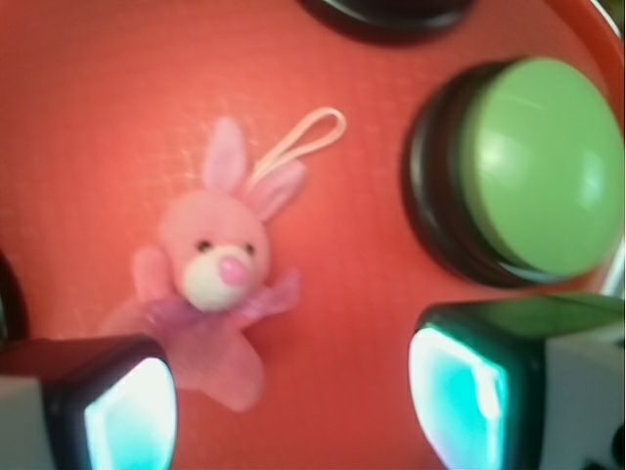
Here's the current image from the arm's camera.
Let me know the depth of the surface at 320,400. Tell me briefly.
124 millimeters or so.
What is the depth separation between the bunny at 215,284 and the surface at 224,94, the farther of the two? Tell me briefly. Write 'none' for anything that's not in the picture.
by 32 millimeters
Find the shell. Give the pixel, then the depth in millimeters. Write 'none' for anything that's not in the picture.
none
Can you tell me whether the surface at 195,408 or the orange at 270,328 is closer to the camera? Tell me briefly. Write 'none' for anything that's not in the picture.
none
